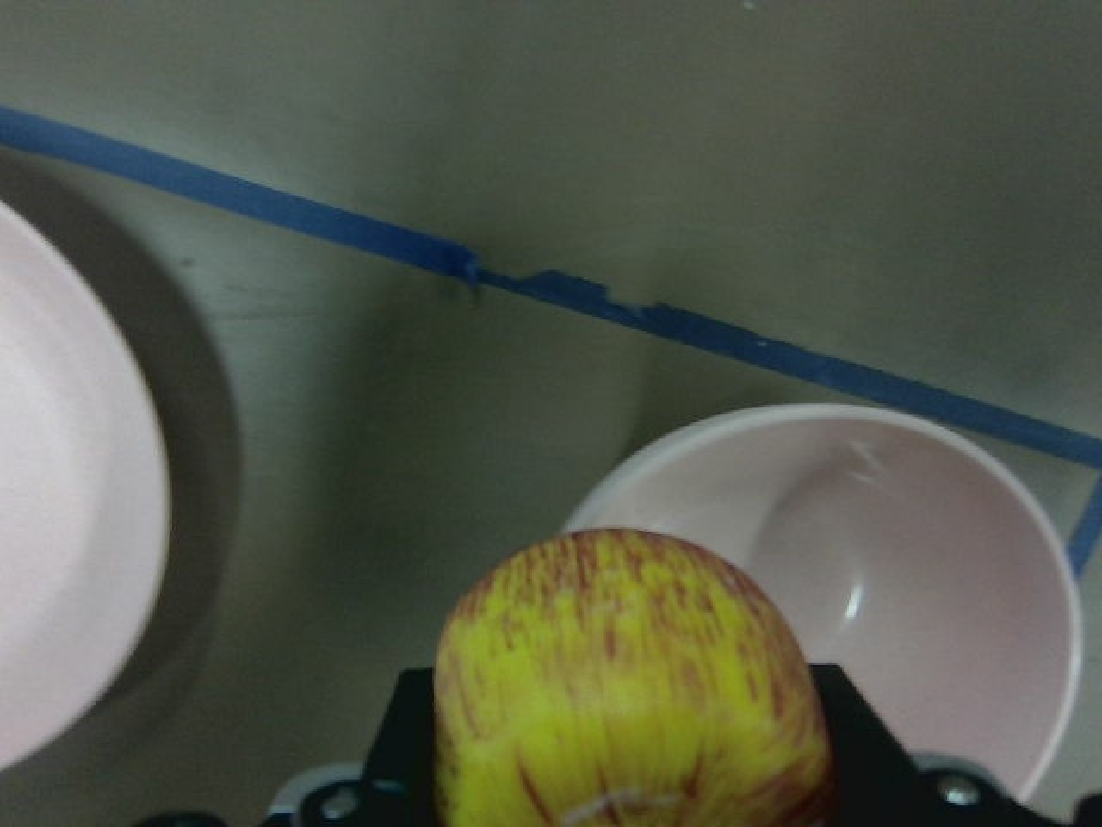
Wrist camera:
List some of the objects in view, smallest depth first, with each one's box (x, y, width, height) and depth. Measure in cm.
1. blue tape: [0, 107, 477, 176]; 22.8 cm
2. pink plate: [0, 203, 169, 565]; 24.6 cm
3. pink bowl: [566, 405, 515, 393]; 26.6 cm

